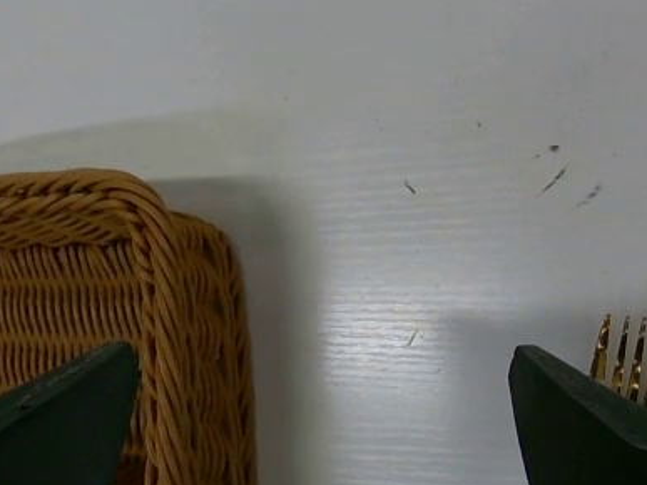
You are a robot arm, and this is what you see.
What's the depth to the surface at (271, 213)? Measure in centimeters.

28.9

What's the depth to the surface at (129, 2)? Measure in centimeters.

33.6

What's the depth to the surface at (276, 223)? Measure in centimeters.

28.8

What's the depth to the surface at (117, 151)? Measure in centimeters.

33.1

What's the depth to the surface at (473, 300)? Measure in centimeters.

24.7

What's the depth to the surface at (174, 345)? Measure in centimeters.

23.1

